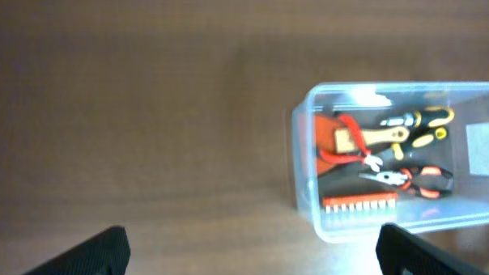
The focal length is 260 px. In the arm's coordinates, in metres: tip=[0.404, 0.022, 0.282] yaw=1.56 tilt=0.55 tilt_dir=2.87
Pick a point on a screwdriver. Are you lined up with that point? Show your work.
Screwdriver: pixel (435, 116)
Spot straight below the gripper: (221, 184)
Offset right in the picture ≈ 0.335 m
Offset up in the picture ≈ 0.110 m
Picture right, in the arm's axes = (cos(yaw), sin(yaw)) = (cos(1.56), sin(1.56)) = (0.011, 1.000)
Picture up, in the arm's axes = (-sin(yaw), cos(yaw)) = (-1.000, 0.011)
Move = offset right × picture right + offset up × picture up = 0.335 × (0.011, 1.000) + 0.110 × (-1.000, 0.011) = (-0.106, 0.336) m
New position = tip + move = (0.404, 0.022) + (-0.106, 0.336) = (0.298, 0.358) m
Distance to move = √((-0.106)² + 0.336²) = 0.352 m
Lined up (within 0.02 m)? 0.352 ≥ 0.02, so no
